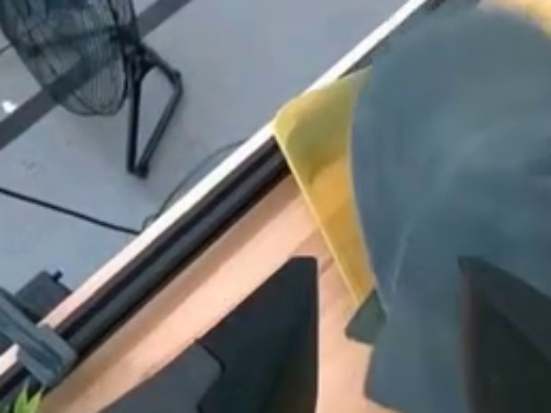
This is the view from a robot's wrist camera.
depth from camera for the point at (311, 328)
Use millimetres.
91 mm

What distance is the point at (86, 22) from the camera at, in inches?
52.5 in

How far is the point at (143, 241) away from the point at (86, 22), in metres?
1.002 m

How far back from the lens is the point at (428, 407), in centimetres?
31.2 cm

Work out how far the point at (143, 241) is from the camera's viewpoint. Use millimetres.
447 mm

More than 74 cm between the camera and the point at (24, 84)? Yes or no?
yes

